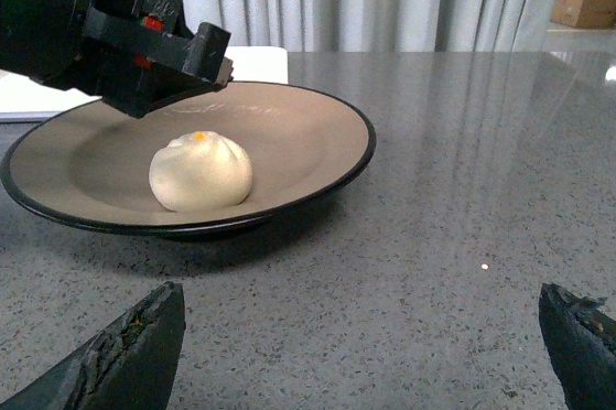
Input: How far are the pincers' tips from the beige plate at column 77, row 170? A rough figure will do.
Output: roughly 24 cm
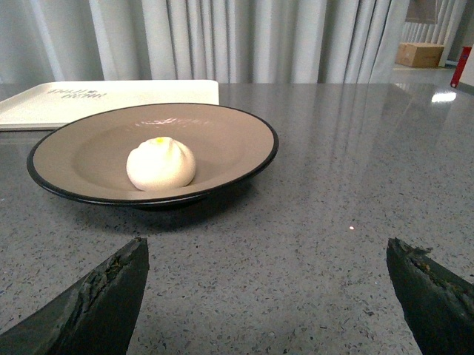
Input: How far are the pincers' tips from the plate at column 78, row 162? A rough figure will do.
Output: roughly 24 cm
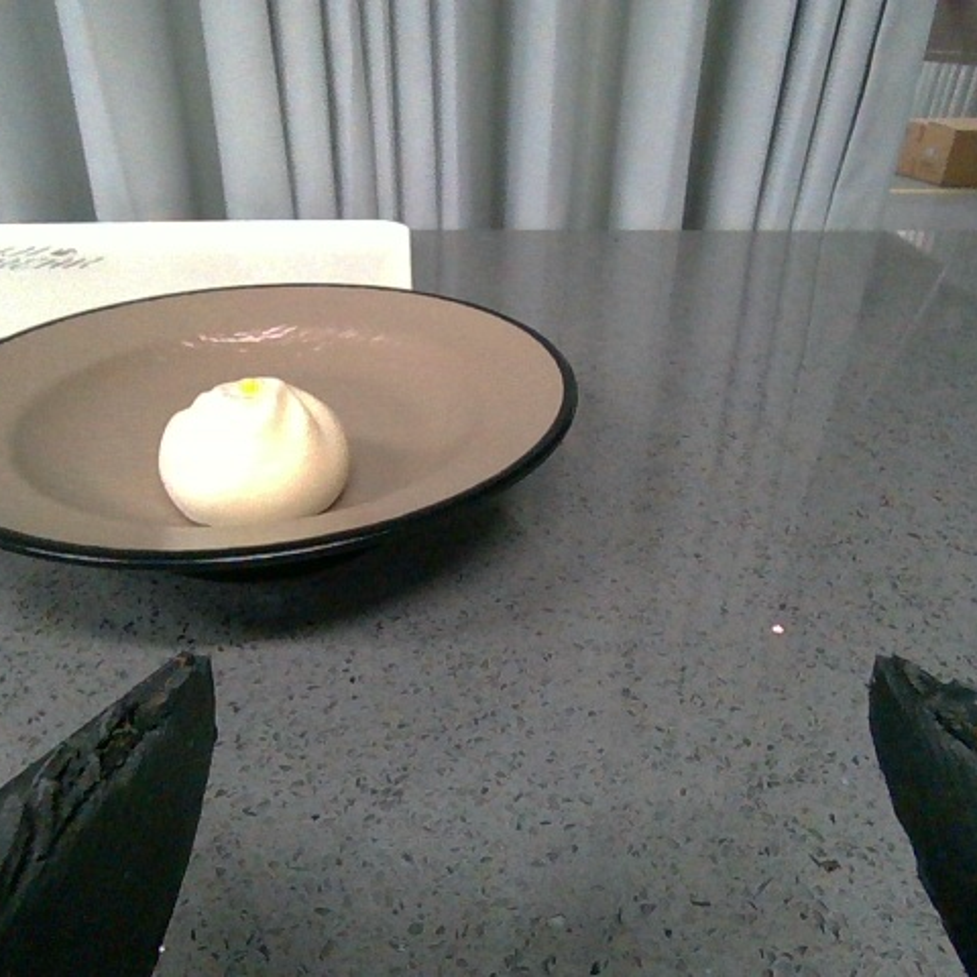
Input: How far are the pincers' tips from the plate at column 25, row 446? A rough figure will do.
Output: roughly 24 cm
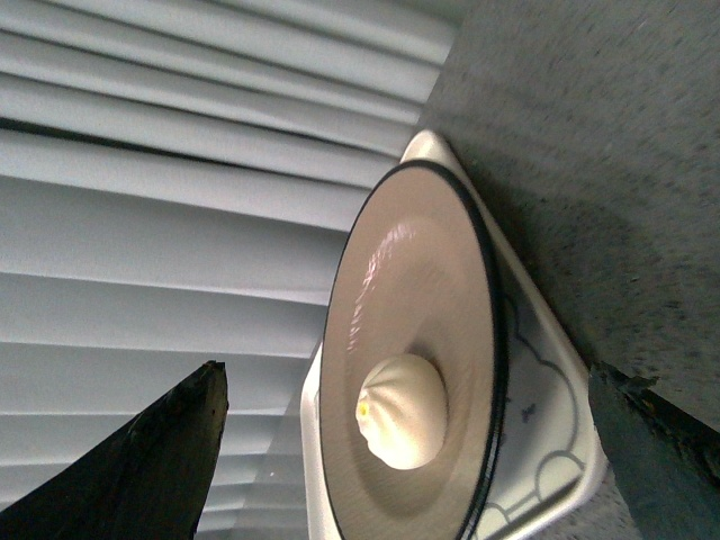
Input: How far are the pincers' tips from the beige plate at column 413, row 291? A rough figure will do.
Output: roughly 18 cm
